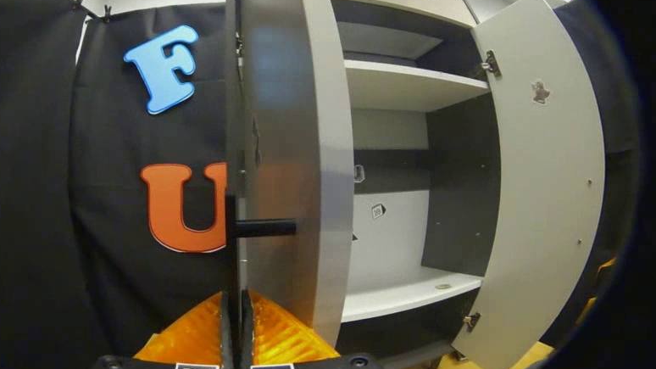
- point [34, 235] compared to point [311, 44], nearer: point [311, 44]
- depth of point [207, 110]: 65.7 cm
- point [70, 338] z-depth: 40.2 cm
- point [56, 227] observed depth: 45.1 cm
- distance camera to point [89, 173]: 54.0 cm
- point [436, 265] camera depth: 59.3 cm
